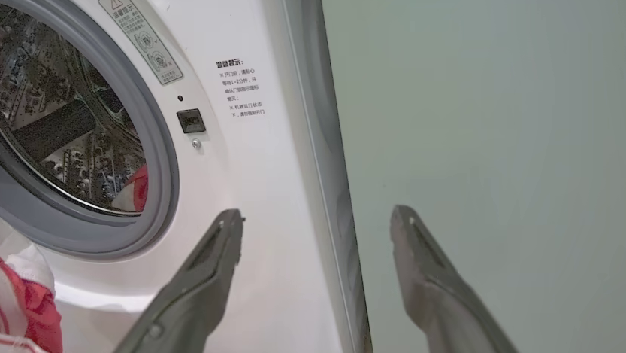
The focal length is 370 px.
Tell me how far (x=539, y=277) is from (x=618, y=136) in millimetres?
154

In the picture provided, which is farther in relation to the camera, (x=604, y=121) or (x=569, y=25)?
(x=604, y=121)

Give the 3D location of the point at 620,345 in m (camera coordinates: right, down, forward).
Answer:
(0.331, 0.183, 0.391)

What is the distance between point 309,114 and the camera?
0.304 meters

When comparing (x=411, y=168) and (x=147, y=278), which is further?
(x=147, y=278)

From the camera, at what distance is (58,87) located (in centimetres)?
65.0

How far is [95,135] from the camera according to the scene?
0.701m

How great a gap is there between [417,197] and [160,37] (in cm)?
25.5

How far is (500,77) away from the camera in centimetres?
25.7

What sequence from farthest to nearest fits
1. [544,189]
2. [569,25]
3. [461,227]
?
[461,227], [544,189], [569,25]

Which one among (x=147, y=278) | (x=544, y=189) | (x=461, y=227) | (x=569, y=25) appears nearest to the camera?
(x=569, y=25)

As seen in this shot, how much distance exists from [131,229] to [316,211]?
0.762 feet

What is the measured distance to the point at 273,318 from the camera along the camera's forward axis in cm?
44.8

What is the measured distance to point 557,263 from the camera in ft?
1.122

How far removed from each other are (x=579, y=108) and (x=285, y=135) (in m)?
0.221

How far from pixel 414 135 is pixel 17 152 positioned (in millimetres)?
541

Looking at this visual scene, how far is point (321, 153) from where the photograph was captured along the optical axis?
326 mm

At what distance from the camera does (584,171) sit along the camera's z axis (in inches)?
11.34

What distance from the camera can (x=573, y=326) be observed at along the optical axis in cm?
38.5

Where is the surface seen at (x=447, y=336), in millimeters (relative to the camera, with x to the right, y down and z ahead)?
(25, 30, 70)

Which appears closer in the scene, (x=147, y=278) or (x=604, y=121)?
(x=604, y=121)

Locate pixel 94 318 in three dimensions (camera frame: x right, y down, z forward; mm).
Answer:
(-311, 202, 522)

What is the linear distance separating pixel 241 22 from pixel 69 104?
567mm
